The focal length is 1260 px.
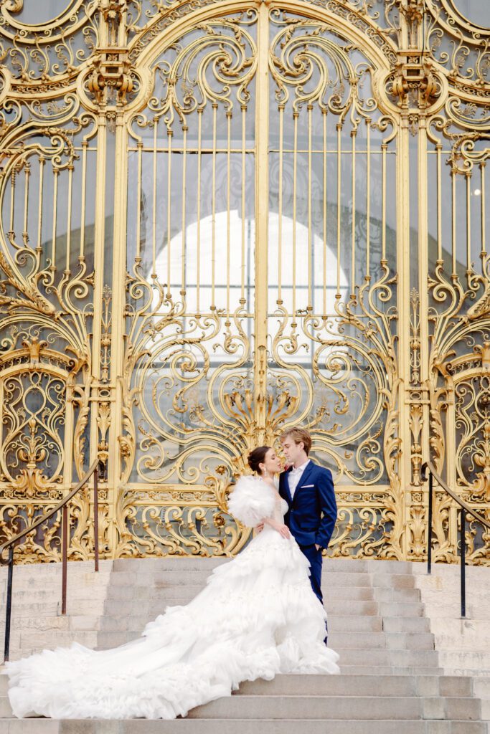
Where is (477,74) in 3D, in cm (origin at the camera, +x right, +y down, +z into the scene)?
(218, -275, 1184)

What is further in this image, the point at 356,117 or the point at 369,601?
the point at 356,117

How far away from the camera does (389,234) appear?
11.6 meters

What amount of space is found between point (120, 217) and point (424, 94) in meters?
3.05

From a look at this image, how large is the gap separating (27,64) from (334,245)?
3.37m

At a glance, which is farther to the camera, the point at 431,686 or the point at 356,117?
the point at 356,117

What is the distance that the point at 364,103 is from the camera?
465 inches

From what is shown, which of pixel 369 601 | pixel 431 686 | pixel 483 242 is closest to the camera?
pixel 431 686

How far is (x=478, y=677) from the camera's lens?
8.21m

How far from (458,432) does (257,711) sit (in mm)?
4471

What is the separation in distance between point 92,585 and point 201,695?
280cm

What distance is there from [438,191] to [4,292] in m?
4.08

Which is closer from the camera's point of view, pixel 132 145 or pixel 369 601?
pixel 369 601

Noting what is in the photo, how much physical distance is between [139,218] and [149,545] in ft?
9.82

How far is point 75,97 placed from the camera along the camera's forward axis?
11797 millimetres

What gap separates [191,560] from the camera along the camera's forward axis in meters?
10.6

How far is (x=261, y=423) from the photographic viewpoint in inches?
438

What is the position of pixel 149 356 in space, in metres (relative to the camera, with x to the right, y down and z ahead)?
(-0.86, -0.09, 11.34)

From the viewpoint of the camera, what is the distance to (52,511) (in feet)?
30.3

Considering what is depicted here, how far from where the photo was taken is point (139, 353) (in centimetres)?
1132

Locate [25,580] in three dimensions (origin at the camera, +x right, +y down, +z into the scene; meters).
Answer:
(-1.78, 1.73, 10.22)

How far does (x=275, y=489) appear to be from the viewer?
8211mm

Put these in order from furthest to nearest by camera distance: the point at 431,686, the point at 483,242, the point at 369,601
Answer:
1. the point at 483,242
2. the point at 369,601
3. the point at 431,686
